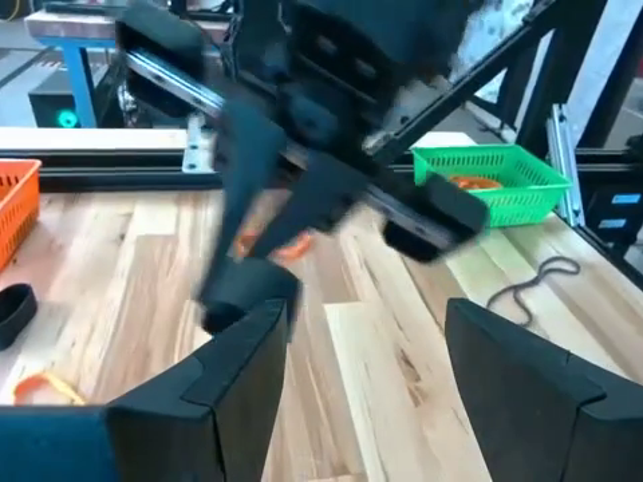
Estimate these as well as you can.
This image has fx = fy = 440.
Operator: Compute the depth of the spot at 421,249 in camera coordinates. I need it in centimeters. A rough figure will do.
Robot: Depth: 23 cm.
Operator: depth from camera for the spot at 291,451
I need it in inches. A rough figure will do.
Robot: Approximately 10 in.
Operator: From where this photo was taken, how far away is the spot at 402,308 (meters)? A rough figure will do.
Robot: 0.37 m or so.
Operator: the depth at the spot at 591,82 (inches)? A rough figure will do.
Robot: It's 94 in away.
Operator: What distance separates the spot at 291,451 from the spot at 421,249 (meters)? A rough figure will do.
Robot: Close to 0.15 m.
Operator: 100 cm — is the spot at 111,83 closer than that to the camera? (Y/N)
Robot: N
